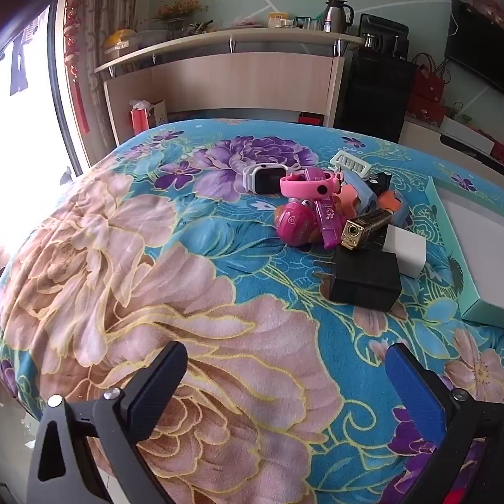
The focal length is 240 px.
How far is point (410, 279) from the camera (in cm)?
20.0
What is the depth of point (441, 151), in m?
1.09
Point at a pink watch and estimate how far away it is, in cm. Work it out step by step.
Location: (294, 186)
Opposite edges: (280, 190), (340, 180)
Apparent size = √((340 − 280)² + (190 − 180)²) = 61 px
True size ≈ 5.4 cm
Distance = focal length × true size / apparent size = 240 × 5.4 / 61 = 21.2 cm
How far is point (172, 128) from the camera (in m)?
0.41
